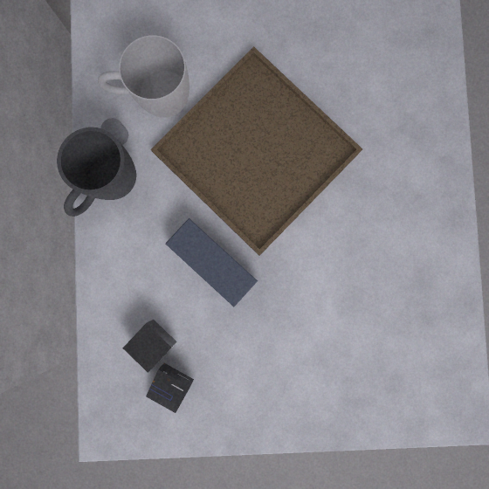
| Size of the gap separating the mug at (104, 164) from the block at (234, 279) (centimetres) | 8.3 |
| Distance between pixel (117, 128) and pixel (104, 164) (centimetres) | 5.2 |
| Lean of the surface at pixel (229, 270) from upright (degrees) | 90 |
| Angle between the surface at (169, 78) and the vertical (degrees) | 90 |
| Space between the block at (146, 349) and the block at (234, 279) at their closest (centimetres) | 8.5 |
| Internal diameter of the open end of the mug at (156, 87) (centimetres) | 7.5 |
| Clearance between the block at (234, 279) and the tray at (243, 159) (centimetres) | 2.6 |
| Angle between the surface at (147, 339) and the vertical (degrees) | 90 |
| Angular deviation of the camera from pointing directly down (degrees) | 4 |
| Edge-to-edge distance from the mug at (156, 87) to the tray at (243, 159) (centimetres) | 0.9 |
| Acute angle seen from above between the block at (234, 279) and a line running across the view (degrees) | 42 |
